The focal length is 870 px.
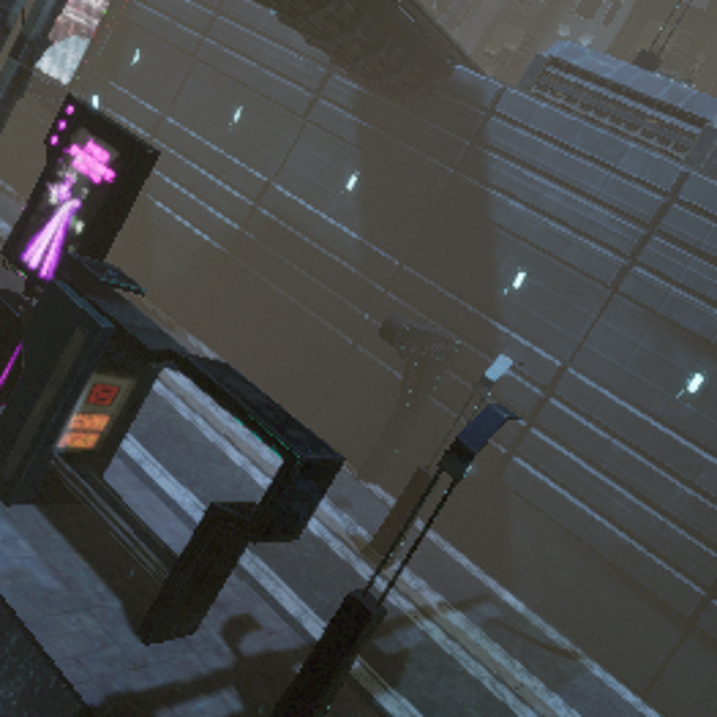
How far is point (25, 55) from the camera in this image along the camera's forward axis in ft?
54.5

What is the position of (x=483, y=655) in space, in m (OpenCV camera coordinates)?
(2.68, 6.33, 18.98)

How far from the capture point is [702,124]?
75.4 feet

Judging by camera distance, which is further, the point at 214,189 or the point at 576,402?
the point at 214,189

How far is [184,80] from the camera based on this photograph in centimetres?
3201

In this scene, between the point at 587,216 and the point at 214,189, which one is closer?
the point at 587,216

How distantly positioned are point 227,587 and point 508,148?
15.3 metres

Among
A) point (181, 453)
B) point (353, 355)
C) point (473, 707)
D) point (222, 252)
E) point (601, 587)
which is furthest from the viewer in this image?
point (222, 252)

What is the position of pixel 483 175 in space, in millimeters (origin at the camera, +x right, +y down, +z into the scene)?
(3658, -5382, 25312)

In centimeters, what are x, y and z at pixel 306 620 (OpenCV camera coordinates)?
(-95, 477, 1620)

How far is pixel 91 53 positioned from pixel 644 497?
27075 millimetres

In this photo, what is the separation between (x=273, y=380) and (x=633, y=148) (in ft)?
42.7

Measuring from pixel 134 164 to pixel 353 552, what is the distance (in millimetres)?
10257

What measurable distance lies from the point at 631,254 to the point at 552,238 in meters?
2.21

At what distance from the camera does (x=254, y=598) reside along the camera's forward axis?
15.9 metres

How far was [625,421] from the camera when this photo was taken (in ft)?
74.0

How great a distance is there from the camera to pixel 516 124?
25061 millimetres

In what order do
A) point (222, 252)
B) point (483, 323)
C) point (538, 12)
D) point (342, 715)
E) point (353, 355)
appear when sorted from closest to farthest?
1. point (342, 715)
2. point (483, 323)
3. point (353, 355)
4. point (222, 252)
5. point (538, 12)

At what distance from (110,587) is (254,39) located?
22.2 m

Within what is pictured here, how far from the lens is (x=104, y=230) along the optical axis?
15179 mm

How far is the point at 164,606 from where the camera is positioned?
12756mm

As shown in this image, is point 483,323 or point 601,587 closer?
point 601,587

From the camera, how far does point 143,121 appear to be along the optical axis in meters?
32.5
